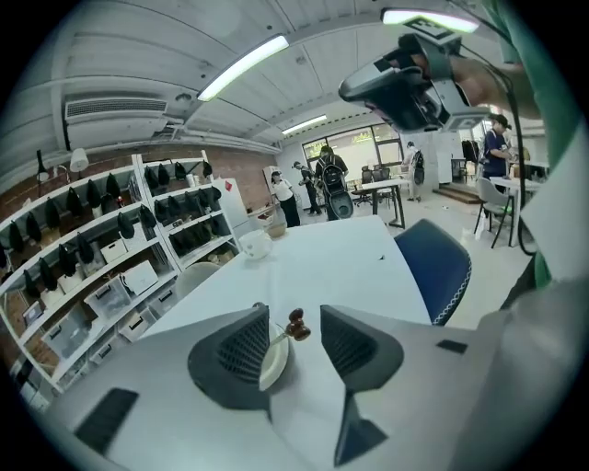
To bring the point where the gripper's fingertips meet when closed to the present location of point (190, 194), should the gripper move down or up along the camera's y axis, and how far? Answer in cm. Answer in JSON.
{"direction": "up", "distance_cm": 70.1}

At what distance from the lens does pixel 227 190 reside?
95.53 inches

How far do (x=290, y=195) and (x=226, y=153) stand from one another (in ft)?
6.998

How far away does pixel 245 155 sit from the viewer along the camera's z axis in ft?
12.817

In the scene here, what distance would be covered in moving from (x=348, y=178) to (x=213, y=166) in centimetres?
452.9

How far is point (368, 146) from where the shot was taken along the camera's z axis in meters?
4.128

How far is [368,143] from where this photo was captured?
4092 mm

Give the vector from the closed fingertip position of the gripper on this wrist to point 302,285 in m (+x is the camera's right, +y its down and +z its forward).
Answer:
(0.016, 0.063, 0.222)

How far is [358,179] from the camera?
15.510 ft

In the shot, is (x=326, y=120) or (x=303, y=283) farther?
(x=326, y=120)

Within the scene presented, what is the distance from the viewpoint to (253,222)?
3402mm

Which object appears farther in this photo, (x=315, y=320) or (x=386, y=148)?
(x=386, y=148)

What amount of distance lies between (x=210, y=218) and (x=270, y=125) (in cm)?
308.5

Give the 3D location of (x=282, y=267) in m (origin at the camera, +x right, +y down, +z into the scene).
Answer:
(-0.034, 0.093, 0.440)

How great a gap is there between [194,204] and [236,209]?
3.261 ft

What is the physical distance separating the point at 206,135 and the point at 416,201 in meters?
5.281

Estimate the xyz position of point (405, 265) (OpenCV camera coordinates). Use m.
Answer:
(0.264, 0.063, 0.271)

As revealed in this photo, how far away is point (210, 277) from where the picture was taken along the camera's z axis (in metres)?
0.503

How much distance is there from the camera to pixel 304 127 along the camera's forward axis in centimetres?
421.9

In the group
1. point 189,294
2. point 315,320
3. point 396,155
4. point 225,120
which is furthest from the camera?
point 396,155

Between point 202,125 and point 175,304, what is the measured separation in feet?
11.628

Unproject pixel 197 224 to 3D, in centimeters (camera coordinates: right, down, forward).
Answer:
(-140.1, -21.4, 181.4)

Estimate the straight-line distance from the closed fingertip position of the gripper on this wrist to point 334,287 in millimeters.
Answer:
208

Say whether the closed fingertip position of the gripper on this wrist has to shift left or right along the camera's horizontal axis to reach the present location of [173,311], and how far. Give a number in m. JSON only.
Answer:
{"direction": "left", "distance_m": 0.403}

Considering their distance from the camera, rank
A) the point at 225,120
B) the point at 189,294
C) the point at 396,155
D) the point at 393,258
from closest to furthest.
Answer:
the point at 393,258
the point at 189,294
the point at 225,120
the point at 396,155

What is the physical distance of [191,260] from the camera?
1.662 metres

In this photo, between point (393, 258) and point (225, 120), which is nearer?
point (393, 258)
